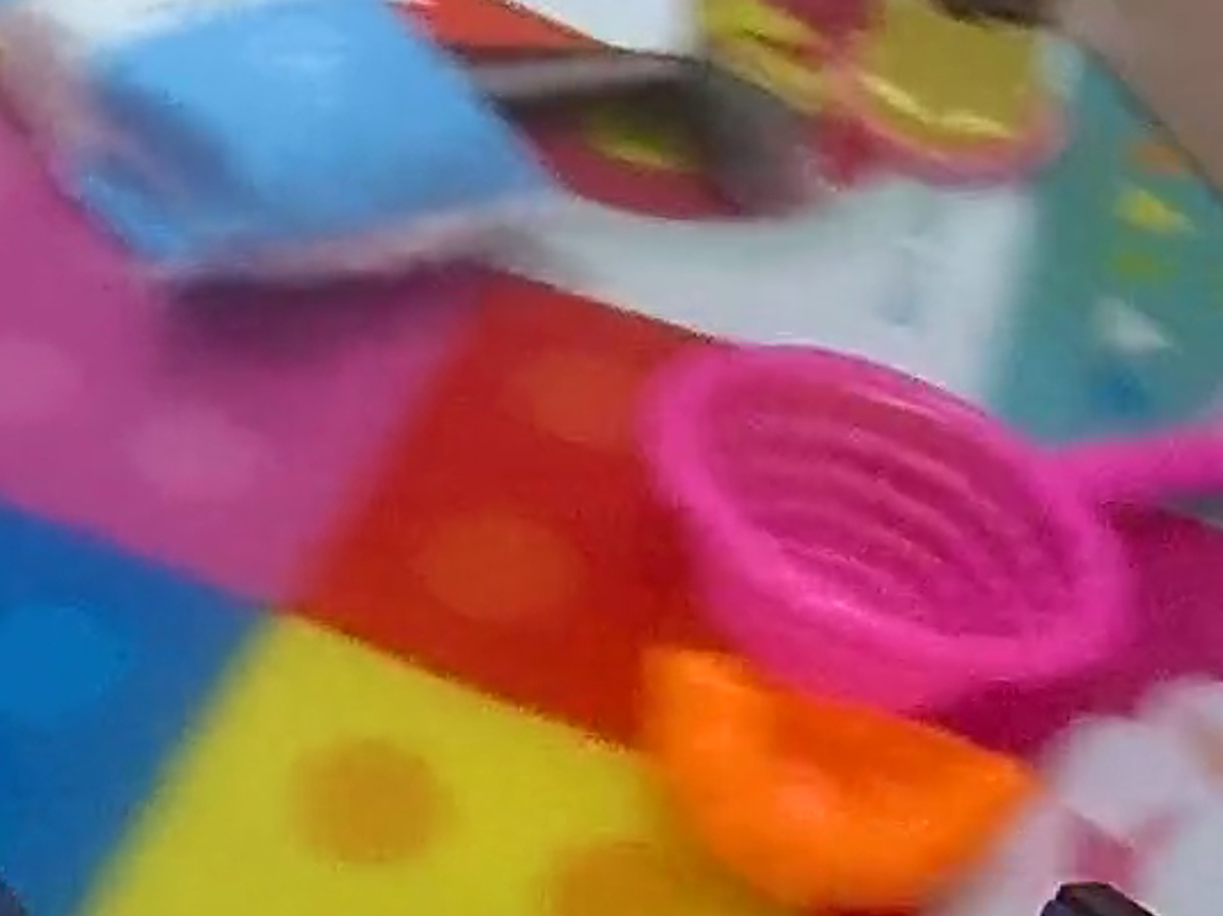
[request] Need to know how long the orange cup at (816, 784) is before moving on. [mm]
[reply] I'd guess 55 millimetres.
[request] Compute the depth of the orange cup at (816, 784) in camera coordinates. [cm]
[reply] Somewhere near 24.6 centimetres.
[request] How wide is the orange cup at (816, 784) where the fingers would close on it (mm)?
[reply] 31 millimetres wide.
